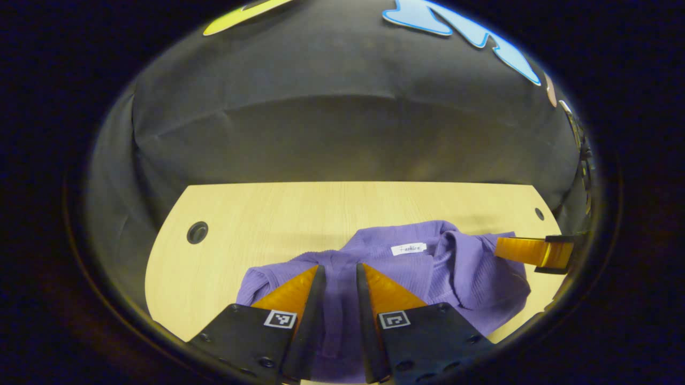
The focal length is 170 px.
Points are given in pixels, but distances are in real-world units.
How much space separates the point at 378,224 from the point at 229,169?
1.148 ft

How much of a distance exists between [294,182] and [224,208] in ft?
0.553

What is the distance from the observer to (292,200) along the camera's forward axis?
0.318 m

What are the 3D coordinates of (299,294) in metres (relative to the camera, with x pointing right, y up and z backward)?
(-0.029, -0.074, -0.094)

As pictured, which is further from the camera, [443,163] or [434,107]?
[443,163]

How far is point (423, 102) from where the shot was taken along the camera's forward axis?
0.232 meters

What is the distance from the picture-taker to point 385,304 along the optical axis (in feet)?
0.261

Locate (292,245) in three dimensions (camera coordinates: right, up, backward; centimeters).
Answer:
(-7.6, -8.6, -24.3)

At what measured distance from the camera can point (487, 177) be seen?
1.204 ft

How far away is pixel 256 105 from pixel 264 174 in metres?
0.171

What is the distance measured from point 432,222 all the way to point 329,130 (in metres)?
0.249

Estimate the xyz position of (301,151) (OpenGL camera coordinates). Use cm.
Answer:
(-7.9, 9.6, -31.0)

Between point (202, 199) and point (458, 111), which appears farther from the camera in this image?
point (202, 199)

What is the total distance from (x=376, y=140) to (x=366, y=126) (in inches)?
1.44

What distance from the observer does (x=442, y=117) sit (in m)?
0.250

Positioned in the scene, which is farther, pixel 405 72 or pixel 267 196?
pixel 267 196

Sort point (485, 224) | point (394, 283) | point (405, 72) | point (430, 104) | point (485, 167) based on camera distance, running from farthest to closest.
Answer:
1. point (485, 167)
2. point (485, 224)
3. point (430, 104)
4. point (405, 72)
5. point (394, 283)

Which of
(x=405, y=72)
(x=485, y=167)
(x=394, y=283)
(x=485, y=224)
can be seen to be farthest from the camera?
(x=485, y=167)

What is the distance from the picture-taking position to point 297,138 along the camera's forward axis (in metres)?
0.288

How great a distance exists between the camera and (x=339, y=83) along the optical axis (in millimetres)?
217

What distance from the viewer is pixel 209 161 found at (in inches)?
12.33

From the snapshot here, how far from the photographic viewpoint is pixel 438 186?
0.363 metres

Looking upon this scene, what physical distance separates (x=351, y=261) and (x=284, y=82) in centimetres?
31.6
